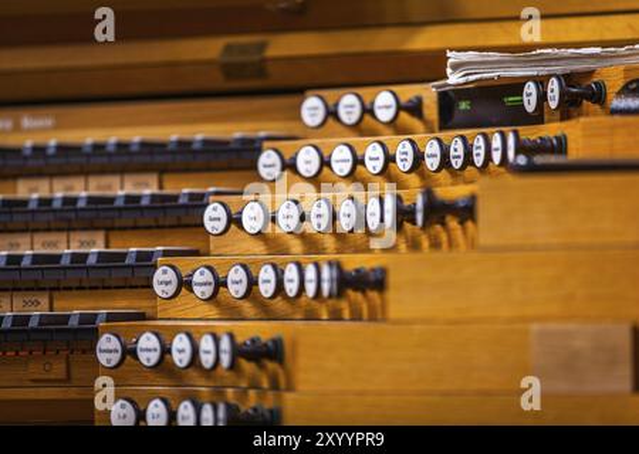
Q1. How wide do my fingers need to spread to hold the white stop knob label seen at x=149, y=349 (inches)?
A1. 1.0in.

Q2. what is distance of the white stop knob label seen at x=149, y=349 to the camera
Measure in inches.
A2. 58.5in.

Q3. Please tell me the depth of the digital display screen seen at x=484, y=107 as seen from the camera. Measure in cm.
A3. 163.9cm.

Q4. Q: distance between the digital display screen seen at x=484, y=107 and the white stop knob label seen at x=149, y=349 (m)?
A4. 0.359m.

